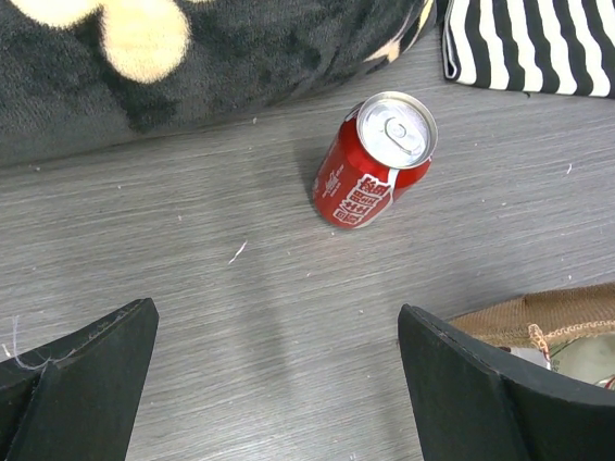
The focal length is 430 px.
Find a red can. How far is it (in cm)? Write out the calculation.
Location: (380, 152)
Endpoints: (340, 127), (403, 191)
Apparent size = √((403 - 340)² + (191 - 127)²) = 90 px
Physical size ≈ 5.9 cm
Depth = focal length · physical size / apparent size = 430 · 5.9 / 90 = 28.2 cm
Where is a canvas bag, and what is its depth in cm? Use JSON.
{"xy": [578, 326], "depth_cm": 21.9}
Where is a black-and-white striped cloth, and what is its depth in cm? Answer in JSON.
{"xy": [529, 46], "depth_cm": 43.5}
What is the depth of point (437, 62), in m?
0.426
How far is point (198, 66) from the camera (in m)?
0.235
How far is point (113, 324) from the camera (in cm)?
11.5
